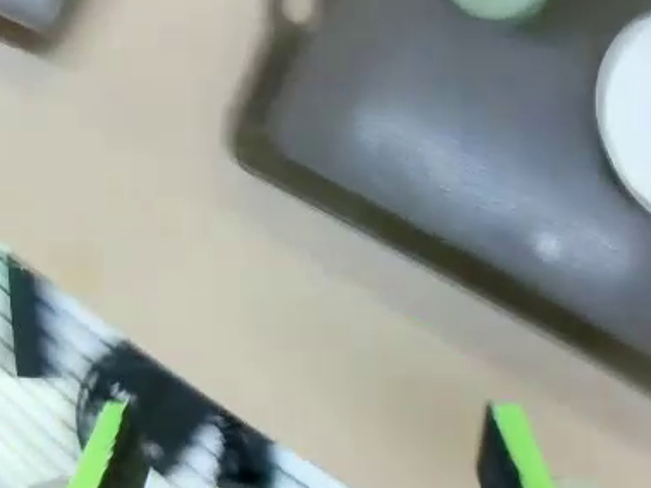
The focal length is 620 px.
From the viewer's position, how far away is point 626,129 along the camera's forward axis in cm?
32.4

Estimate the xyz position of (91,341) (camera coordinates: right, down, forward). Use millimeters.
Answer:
(-256, 106, 646)

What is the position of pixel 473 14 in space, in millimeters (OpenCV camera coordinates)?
(95, -146, 373)

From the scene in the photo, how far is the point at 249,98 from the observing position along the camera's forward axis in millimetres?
421

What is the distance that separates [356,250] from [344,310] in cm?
4.2

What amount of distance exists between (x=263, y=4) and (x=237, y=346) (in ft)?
0.801

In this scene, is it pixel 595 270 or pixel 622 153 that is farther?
pixel 595 270

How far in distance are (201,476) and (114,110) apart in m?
0.375

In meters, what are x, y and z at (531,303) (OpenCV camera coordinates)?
(0.125, 0.036, 0.363)

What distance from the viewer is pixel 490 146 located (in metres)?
0.375

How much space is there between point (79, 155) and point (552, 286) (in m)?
0.365

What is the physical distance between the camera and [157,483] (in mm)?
619

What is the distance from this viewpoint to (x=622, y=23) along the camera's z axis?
35.0 centimetres

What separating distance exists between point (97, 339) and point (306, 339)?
0.328 m

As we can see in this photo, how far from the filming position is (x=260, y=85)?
42.1 cm

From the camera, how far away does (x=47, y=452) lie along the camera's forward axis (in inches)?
26.33

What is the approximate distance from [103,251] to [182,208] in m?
0.079

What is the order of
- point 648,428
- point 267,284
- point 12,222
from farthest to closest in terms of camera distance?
point 12,222 > point 267,284 > point 648,428

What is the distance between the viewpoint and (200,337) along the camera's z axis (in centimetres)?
44.4

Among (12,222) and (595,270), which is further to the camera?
(12,222)

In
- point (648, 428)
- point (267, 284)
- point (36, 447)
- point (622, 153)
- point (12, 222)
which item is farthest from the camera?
point (36, 447)

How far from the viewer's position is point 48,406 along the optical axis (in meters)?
0.664
